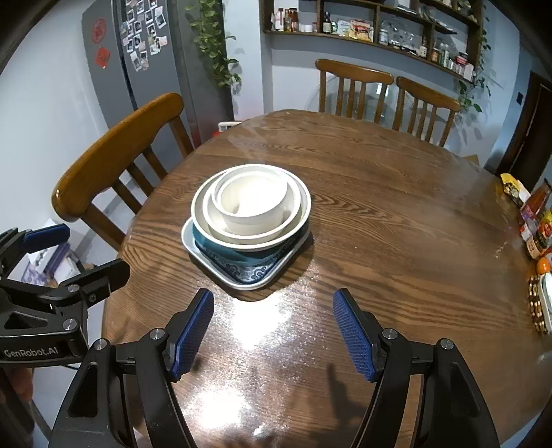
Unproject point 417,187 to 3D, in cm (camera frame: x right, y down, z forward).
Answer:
(30.0, -10.0, 36.4)

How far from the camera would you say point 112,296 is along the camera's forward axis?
0.238m

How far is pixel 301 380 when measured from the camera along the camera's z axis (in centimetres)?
18.4

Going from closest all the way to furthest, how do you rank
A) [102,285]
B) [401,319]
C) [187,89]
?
1. [102,285]
2. [401,319]
3. [187,89]

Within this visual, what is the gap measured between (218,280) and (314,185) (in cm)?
22.8

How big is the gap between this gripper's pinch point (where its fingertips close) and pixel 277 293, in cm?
12.1

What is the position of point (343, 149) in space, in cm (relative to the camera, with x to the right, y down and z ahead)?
(16.0, -19.9, 44.2)

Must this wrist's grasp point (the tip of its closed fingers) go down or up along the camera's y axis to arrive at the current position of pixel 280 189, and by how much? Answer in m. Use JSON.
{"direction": "up", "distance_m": 0.088}

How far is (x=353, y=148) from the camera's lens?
0.447m

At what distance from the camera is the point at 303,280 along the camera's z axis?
0.839 ft

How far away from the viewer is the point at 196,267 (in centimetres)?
26.8

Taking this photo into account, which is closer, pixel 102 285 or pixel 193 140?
pixel 102 285

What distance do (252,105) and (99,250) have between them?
1524 millimetres

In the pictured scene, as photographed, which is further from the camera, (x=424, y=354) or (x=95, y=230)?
(x=95, y=230)

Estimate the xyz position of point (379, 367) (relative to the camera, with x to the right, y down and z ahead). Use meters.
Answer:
(0.040, 0.049, 0.061)

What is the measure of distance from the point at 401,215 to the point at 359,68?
3.361ft

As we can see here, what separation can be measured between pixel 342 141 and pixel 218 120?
110.2 cm

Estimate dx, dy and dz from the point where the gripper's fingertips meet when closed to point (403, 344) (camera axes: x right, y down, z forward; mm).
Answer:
(52, 8, -62)

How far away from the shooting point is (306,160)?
0.410m

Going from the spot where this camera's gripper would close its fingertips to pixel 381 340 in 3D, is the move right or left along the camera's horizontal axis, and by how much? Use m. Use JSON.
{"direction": "right", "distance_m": 0.044}

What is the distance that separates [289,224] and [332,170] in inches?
8.80

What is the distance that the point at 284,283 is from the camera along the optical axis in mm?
253

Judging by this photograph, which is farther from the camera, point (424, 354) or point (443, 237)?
point (443, 237)

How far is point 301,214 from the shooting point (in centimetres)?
23.1

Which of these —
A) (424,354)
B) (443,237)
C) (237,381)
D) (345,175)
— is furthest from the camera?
(345,175)

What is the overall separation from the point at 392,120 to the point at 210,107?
45.38 inches

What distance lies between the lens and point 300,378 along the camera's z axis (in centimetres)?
18.5
